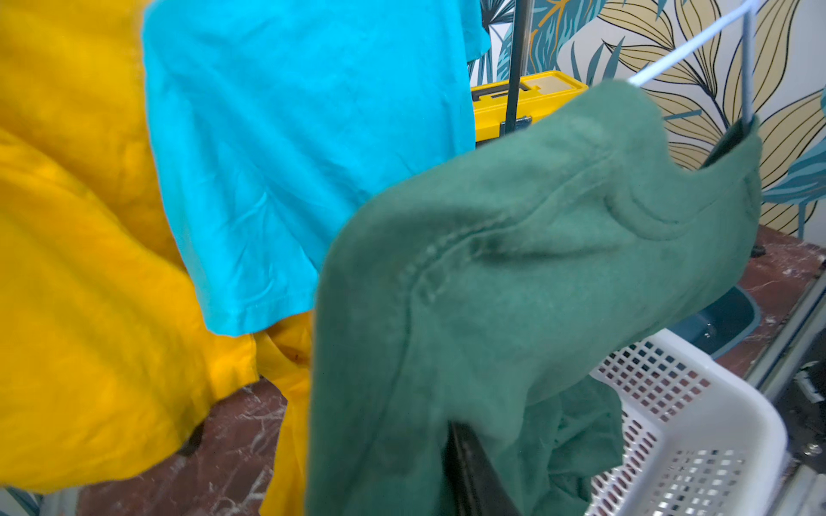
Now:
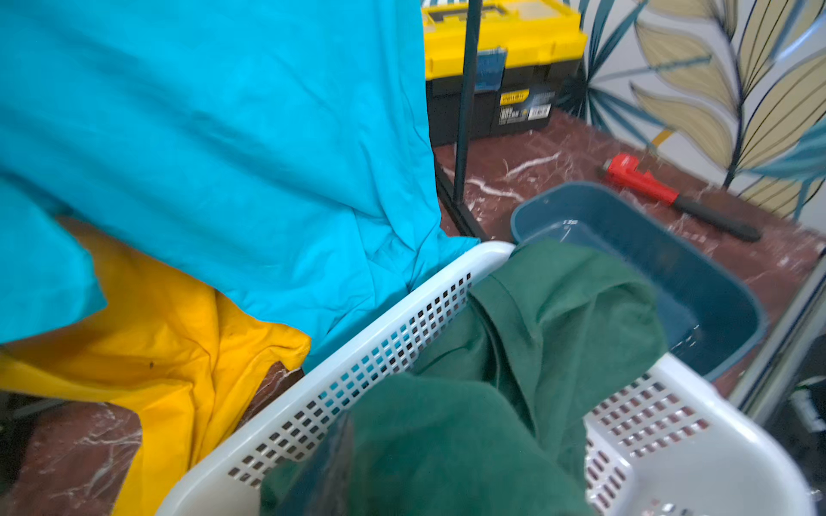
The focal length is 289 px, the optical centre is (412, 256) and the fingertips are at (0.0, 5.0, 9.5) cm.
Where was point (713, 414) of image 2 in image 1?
[710, 373]
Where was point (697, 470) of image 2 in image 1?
[706, 420]
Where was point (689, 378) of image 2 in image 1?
[690, 349]
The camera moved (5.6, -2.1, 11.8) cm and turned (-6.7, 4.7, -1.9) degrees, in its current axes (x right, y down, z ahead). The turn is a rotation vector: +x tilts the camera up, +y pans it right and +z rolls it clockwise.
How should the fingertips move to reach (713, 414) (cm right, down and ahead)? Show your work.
Match in image 1: (710, 373)
Lens distortion: small
With the camera's turn undone = (710, 373) rotated by (6.7, -4.7, 1.9) degrees = (652, 337)
Parallax in y = 337 - 414 = -77 px
Pixels from centre = 337 - 256 = 81 px
Depth = (focal length * move down - pixels from centre * move ahead) / parallax = (289 * (-2.1) - 81 * 11.8) / (-77) = (-606.9 - 955.8) / (-77) = -1562.7 / (-77) = 20.3 cm
Right of the camera: about 21.2 cm
Down from the camera: about 10.4 cm
Offset = (right, down, depth) - fingertips = (21.2, 10.4, 20.3) - (0.0, 5.0, 9.5) = (21.2, 5.4, 10.8) cm
If I closed now, would that point be between the fingertips? no
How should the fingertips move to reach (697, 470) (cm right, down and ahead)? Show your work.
Match in image 1: (706, 420)
Lens distortion: small
With the camera's turn undone = (706, 420) rotated by (6.7, -4.7, 1.9) degrees = (643, 376)
Parallax in y = 376 - 470 = -94 px
Pixels from centre = 376 - 256 = 120 px
Depth = (focal length * move down - pixels from centre * move ahead) / parallax = (289 * (-2.1) - 120 * 11.8) / (-94) = (-606.9 - 1416) / (-94) = -2022.9 / (-94) = 21.5 cm
Right of the camera: about 21.2 cm
Down from the camera: about 14.9 cm
Offset = (right, down, depth) - fingertips = (21.2, 14.9, 21.5) - (0.0, 5.0, 9.5) = (21.2, 9.9, 12.0) cm
If I closed now, would that point be between the fingertips? no
